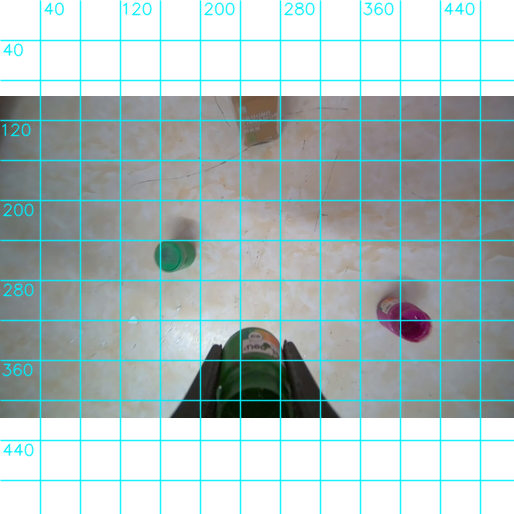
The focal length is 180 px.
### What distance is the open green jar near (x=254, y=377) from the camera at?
around 66 millimetres

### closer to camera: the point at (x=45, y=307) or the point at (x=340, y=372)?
the point at (x=340, y=372)

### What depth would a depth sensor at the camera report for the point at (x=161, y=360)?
around 237 millimetres

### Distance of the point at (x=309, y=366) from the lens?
around 214 millimetres

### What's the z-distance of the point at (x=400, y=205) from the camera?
around 197 millimetres

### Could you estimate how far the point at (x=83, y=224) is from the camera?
around 245 millimetres

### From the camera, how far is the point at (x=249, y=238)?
around 218 millimetres

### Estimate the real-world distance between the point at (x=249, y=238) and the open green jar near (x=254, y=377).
around 162 millimetres

